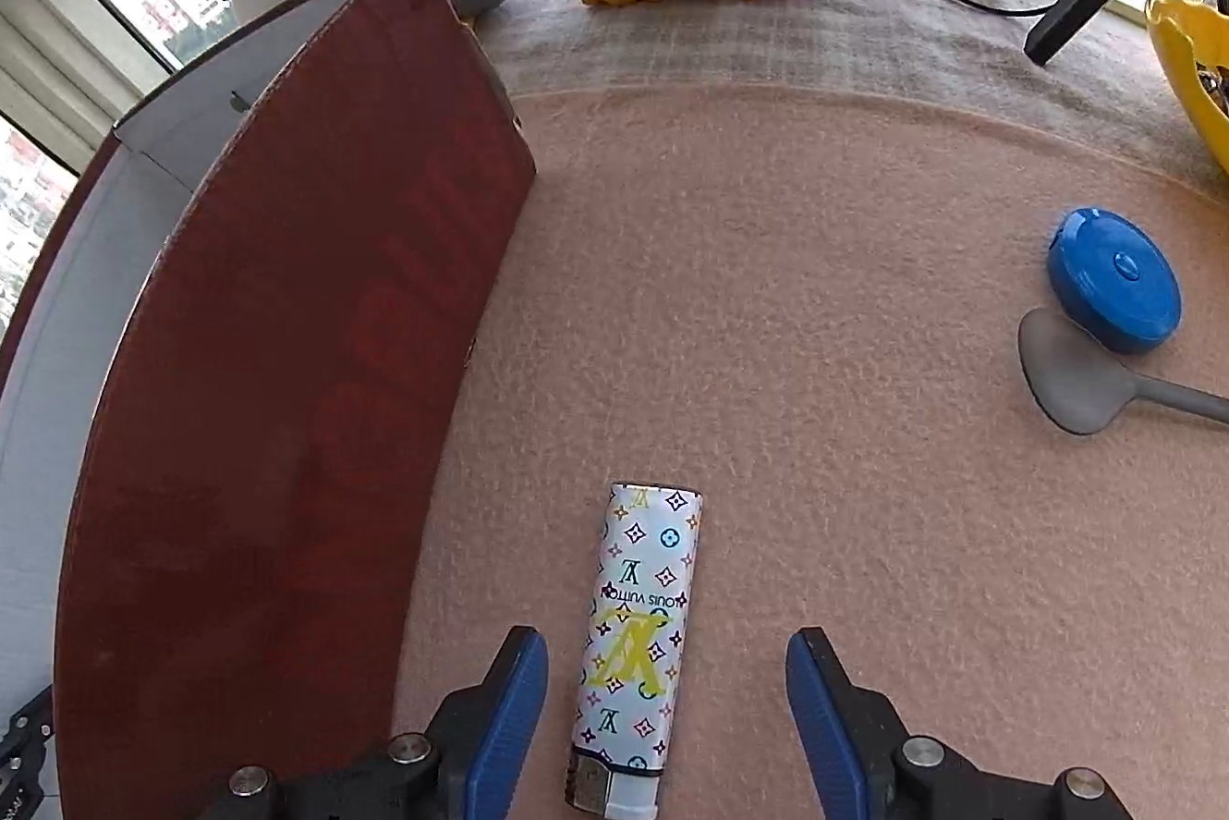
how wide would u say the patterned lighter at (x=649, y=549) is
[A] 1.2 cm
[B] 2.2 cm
B
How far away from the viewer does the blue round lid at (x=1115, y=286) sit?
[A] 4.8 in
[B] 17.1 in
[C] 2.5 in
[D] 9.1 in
A
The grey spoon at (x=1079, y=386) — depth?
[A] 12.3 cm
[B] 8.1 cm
A
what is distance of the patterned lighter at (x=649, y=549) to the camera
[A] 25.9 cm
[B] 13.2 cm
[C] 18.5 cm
B
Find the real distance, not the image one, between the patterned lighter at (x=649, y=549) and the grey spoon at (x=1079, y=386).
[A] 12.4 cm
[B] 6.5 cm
A
